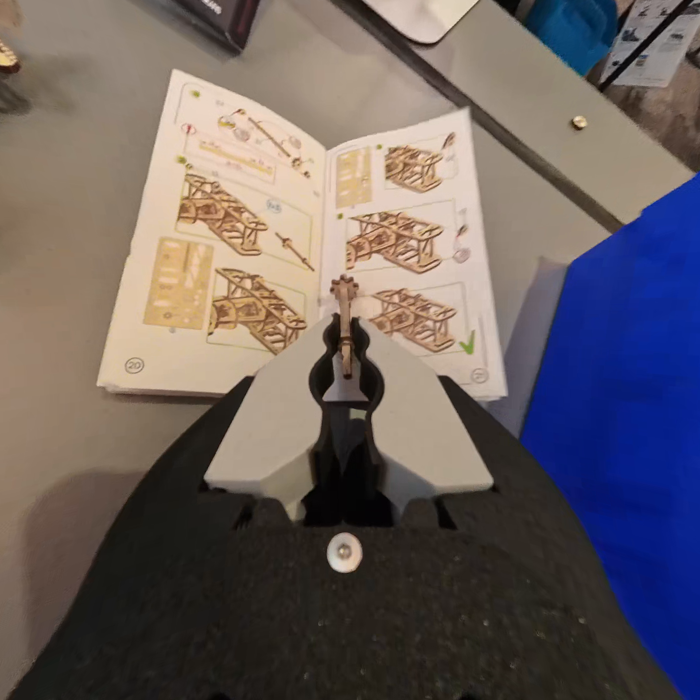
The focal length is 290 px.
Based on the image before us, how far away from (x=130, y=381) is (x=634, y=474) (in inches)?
7.82

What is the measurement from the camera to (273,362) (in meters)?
0.10

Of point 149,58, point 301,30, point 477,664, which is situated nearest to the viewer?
point 477,664

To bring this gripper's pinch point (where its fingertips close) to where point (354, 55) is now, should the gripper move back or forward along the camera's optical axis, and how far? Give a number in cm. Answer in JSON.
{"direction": "forward", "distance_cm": 7.5}

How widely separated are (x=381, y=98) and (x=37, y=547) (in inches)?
12.63

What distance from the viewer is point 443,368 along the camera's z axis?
0.13 m

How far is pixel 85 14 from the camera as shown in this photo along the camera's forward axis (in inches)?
6.76

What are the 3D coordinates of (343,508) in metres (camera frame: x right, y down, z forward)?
(-0.003, 0.077, 0.142)

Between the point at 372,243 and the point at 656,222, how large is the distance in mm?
165

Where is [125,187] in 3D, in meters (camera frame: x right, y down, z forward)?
(-0.117, -0.085, 0.153)

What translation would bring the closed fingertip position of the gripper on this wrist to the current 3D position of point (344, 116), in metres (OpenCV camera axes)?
(-0.003, -0.150, 0.056)

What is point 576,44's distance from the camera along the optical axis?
46.79 inches

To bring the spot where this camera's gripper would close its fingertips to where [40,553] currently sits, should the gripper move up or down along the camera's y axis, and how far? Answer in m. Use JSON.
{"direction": "down", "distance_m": 0.091}

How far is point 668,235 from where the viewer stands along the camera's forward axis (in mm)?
157

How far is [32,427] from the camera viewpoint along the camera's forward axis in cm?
11.9

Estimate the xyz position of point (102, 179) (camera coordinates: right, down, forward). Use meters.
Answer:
(-0.127, -0.087, 0.151)

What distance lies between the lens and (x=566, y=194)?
0.26m

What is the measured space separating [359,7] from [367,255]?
24.8 cm

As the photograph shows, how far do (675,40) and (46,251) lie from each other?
2.25m

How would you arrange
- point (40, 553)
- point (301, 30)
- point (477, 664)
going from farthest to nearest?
point (301, 30) → point (40, 553) → point (477, 664)

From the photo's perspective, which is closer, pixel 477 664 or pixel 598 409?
pixel 477 664

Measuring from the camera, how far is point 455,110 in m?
0.24

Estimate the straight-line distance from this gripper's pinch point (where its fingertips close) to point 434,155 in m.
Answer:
0.10

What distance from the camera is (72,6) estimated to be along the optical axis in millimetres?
171

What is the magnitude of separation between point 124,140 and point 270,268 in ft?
0.36

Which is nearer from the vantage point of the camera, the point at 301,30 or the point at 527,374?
the point at 527,374
